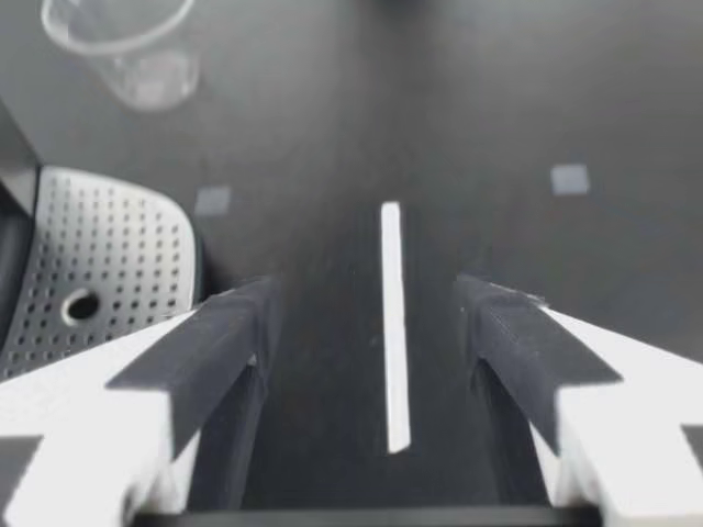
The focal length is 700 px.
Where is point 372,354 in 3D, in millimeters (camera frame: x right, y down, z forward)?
(0, 47, 350)

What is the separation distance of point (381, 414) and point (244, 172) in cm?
16.6

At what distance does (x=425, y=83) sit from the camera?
1.417 ft

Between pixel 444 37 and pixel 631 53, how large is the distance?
4.55 inches

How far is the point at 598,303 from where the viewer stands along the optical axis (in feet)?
1.162

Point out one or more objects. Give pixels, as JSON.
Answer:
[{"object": "clear cup", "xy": [122, 45]}]

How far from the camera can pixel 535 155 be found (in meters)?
0.400

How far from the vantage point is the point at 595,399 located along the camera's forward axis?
0.067 meters

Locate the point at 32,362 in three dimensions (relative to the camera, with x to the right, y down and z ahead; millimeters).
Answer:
(-165, 50, 339)

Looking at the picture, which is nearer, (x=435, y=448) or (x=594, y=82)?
(x=435, y=448)

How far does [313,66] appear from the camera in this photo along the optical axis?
1.462 feet

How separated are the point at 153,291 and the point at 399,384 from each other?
131mm

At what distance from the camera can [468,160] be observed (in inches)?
15.82

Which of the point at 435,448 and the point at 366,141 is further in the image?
the point at 366,141

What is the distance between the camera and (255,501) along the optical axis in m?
0.321

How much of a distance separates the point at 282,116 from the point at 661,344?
0.819 ft

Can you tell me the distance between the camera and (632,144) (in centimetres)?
39.9

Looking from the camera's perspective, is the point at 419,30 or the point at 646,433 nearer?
the point at 646,433
